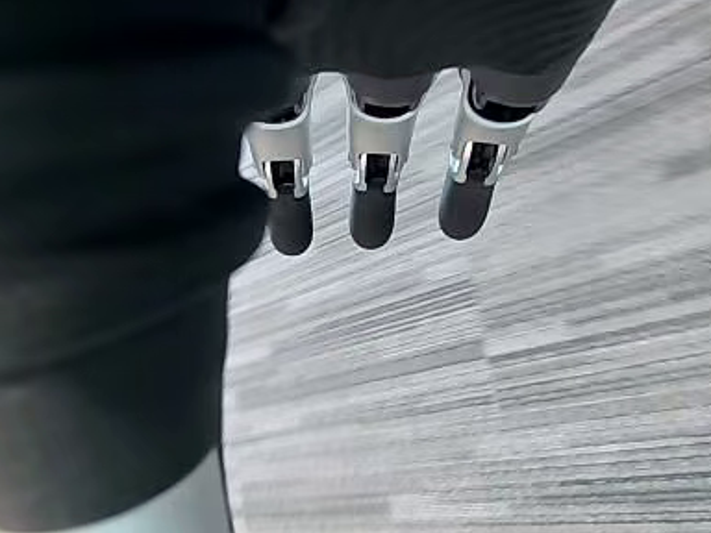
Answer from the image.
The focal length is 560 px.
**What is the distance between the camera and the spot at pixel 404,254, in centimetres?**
75.5 cm.

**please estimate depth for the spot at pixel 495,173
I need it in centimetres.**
16.2 cm.

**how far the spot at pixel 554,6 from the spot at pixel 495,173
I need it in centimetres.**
8.2 cm.

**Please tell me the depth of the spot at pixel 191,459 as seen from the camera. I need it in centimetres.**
6.2 cm.

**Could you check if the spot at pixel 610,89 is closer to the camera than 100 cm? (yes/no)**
Yes.

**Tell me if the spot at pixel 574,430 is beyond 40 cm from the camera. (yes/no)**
Yes.

